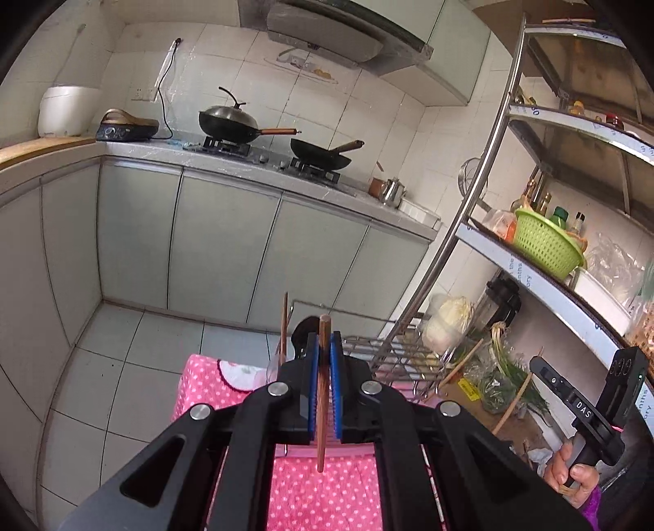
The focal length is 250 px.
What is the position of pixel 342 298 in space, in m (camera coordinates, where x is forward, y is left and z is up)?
(1.272, -0.091, -0.110)

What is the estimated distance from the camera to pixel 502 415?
0.51 metres

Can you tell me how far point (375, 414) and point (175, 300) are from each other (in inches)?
46.92

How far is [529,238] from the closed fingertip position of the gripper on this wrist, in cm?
51.9

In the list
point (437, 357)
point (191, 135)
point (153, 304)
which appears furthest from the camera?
point (191, 135)

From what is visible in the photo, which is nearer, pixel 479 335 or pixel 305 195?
pixel 479 335

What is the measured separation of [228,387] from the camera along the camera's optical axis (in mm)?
410

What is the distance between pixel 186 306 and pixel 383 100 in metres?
1.65

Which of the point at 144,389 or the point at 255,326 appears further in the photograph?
the point at 255,326

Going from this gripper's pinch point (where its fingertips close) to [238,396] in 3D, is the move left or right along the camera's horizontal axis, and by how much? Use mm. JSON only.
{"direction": "left", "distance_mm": 158}

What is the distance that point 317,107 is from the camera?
1.24 meters

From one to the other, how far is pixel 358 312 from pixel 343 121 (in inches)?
45.03

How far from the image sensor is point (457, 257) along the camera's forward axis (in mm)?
1056

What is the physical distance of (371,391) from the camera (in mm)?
77

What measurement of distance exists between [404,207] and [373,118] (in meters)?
0.64

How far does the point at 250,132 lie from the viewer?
941 mm

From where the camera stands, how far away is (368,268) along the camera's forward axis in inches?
47.61

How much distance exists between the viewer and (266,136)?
126.0cm

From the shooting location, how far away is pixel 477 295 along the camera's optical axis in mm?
918

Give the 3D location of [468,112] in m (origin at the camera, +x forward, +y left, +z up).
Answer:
(1.012, -0.803, 0.924)

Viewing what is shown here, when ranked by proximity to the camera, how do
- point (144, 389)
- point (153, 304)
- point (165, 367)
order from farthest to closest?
point (153, 304) → point (165, 367) → point (144, 389)

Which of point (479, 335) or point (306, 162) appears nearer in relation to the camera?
point (479, 335)

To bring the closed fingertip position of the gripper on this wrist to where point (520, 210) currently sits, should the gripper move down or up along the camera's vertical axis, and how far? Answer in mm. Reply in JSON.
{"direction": "up", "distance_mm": 181}

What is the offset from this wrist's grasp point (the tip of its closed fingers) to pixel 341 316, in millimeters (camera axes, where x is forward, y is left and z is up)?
(1208, -88, -176)

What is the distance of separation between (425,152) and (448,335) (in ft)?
4.03

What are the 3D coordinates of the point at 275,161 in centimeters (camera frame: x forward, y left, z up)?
(104.8, 22.5, 52.8)

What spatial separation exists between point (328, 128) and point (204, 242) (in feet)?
3.26
